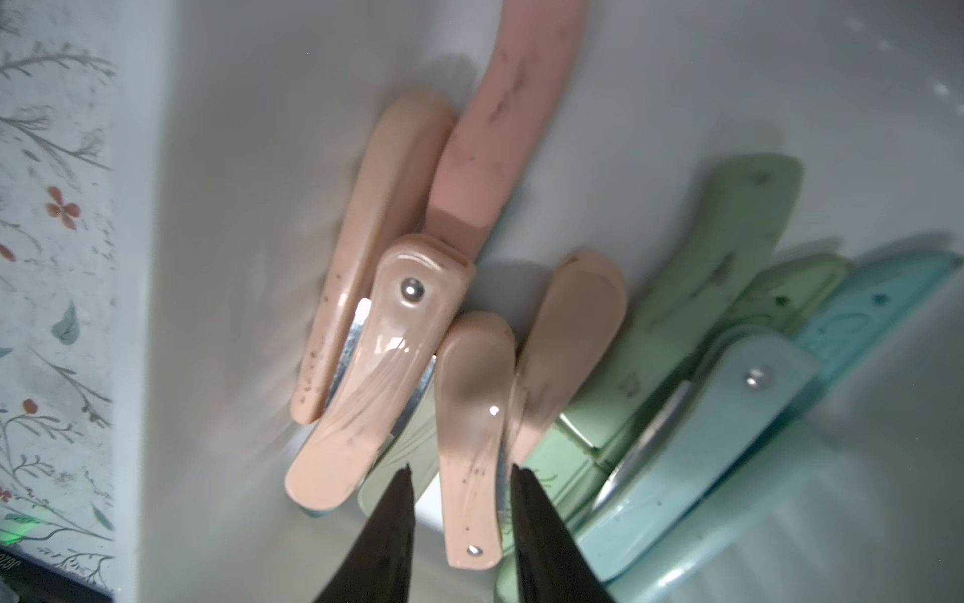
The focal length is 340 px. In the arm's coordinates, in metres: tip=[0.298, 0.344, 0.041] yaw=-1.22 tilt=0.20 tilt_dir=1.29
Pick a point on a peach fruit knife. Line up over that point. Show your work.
Peach fruit knife: at (472, 432)
Going straight down, the gripper lands at: (473, 468)
Gap right in the picture ≈ 0.000 m
Gap up in the picture ≈ 0.012 m
Picture right, in the arm's axes = (cos(yaw), sin(yaw)) = (cos(-1.22), sin(-1.22)) = (0.344, -0.939)
Picture up, in the arm's axes = (-sin(yaw), cos(yaw)) = (0.939, 0.344)
Move = gap right * picture right + gap up * picture up = 0.000 * (0.344, -0.939) + 0.012 * (0.939, 0.344) = (0.011, 0.004) m
New position = tip + move = (0.298, 0.344) + (0.011, 0.004) = (0.309, 0.348) m
Length of the move = sqrt(0.011^2 + 0.004^2) = 0.012 m
Lined up before the move (within 0.02 m)? 0.012 < 0.02, so yes
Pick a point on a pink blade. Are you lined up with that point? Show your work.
Pink blade: at (501, 130)
Going straight down, the gripper lands at: (473, 468)
Gap right in the picture ≈ 0.005 m
Gap up in the picture ≈ 0.087 m
Picture right, in the arm's axes = (cos(yaw), sin(yaw)) = (cos(-1.22), sin(-1.22)) = (0.344, -0.939)
Picture up, in the arm's axes = (-sin(yaw), cos(yaw)) = (0.939, 0.344)
Move = gap right * picture right + gap up * picture up = 0.005 * (0.344, -0.939) + 0.087 * (0.939, 0.344) = (0.083, 0.025) m
New position = tip + move = (0.298, 0.344) + (0.083, 0.025) = (0.381, 0.369) m
Length of the move = sqrt(0.083^2 + 0.025^2) = 0.087 m
Lined up (within 0.02 m)? 0.087 >= 0.02, so no
